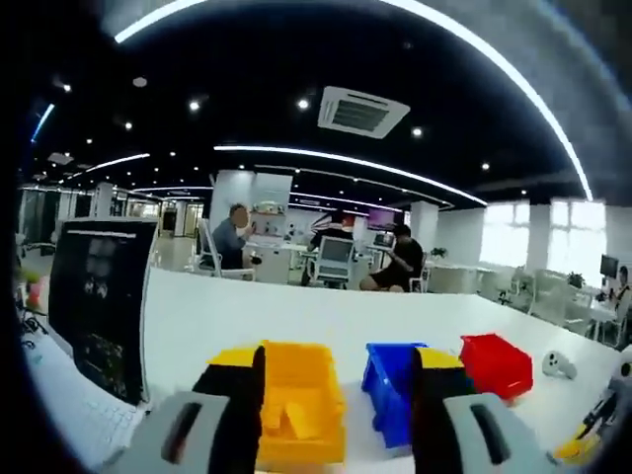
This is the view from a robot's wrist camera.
Which sits further from the lens, the point at 271,335 or the point at 405,204? Reply in plain English.
Answer: Of the point at 405,204 and the point at 271,335, the one with the larger depth is the point at 405,204.
Based on this photo, what's the distance between the point at 451,137 and the point at 405,204? Reply in plain English.
Answer: distance from the point at 451,137 to the point at 405,204 is roughly 3.15m
Which has more distance from the camera: the point at 451,137 or the point at 314,316? Reply in plain English.
Answer: Checking the point at 314,316 against the point at 451,137, the farther from the camera turns out to be the point at 451,137.
